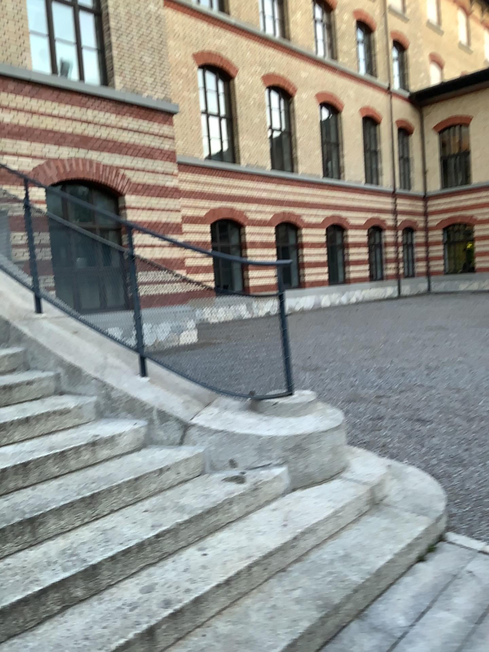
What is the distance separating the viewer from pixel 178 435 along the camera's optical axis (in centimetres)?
310

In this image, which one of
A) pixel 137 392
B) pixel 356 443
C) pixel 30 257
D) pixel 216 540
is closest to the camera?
pixel 216 540

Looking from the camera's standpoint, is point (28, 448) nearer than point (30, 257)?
Yes

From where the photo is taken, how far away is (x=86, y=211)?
367 cm

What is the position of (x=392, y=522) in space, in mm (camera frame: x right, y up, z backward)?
(794, -1085, -2885)

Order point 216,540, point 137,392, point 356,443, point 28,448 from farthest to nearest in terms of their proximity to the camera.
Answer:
1. point 356,443
2. point 137,392
3. point 28,448
4. point 216,540

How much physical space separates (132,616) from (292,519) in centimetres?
95

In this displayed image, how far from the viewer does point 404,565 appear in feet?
8.69

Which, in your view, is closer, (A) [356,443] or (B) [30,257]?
(B) [30,257]

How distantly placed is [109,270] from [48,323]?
0.58m

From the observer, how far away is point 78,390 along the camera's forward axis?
333cm

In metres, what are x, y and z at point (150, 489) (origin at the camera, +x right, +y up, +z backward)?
(-0.47, -0.86, -2.73)

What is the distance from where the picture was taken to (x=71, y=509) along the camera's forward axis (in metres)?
2.46

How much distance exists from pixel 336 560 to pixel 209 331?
151 centimetres

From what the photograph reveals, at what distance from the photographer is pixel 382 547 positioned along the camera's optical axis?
262 cm

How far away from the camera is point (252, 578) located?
7.83 ft

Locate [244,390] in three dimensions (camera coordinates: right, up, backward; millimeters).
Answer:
(7, -445, -3393)

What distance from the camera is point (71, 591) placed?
2074mm

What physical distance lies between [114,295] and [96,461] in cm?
121

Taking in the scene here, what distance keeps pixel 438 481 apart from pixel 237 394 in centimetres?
162

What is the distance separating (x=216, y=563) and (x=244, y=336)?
4.69 feet

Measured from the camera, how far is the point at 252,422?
3137mm
